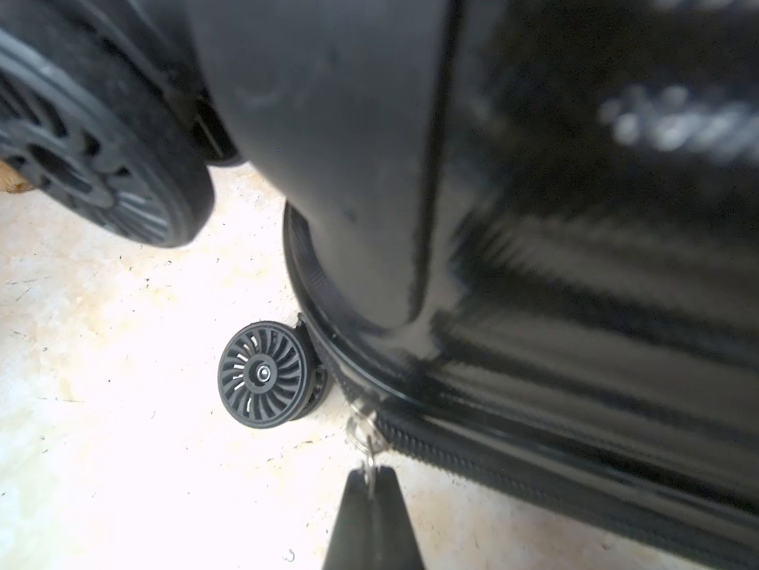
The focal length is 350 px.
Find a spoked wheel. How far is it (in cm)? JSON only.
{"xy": [274, 378], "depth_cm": 18.5}
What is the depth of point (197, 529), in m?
0.193
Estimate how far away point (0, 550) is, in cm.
19.7
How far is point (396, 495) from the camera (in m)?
0.085
